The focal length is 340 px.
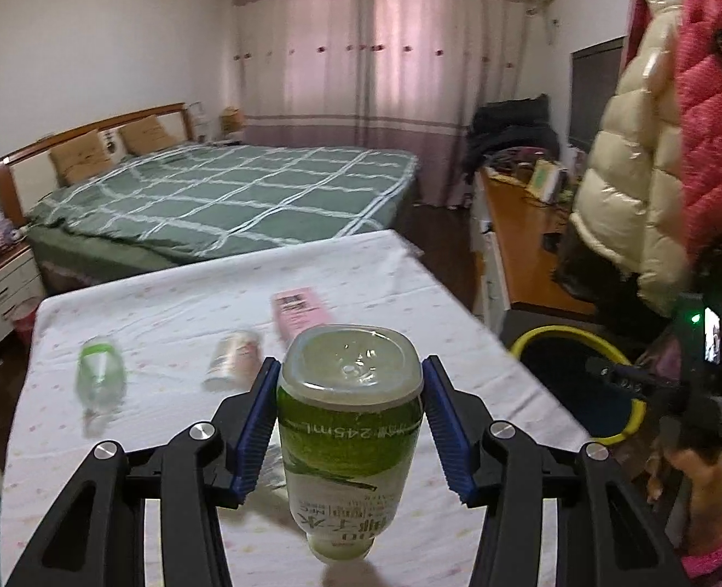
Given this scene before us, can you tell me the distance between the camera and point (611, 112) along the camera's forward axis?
1.480ft

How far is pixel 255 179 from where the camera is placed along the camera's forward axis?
5.499ft

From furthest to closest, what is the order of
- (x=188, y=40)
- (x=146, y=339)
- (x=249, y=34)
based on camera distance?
1. (x=249, y=34)
2. (x=188, y=40)
3. (x=146, y=339)

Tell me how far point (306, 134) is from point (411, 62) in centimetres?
124.1

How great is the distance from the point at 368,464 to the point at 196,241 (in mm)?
1074

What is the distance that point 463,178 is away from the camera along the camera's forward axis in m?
2.822

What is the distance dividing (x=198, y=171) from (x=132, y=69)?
4.402 ft

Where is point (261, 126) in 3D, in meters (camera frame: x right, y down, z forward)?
(-1.017, -1.729, 3.088)

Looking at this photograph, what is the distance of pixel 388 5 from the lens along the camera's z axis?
7.273ft

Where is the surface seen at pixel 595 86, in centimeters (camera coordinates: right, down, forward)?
(111.2, -94.7, 106.2)

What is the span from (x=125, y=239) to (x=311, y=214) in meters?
0.750

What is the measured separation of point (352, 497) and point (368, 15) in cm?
341.2

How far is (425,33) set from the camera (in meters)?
2.295

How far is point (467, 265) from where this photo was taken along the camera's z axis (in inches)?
85.57

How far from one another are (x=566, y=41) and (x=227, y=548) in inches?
120.90

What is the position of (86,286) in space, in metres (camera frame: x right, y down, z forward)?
(-1.250, -0.024, 1.162)

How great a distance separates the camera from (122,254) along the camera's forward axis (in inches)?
40.66

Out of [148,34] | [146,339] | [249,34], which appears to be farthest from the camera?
[249,34]

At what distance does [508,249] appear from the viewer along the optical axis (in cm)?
105.4

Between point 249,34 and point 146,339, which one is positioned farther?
point 249,34

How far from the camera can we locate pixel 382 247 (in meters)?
0.559

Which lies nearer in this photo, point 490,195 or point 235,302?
point 235,302

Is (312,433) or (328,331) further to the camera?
(328,331)
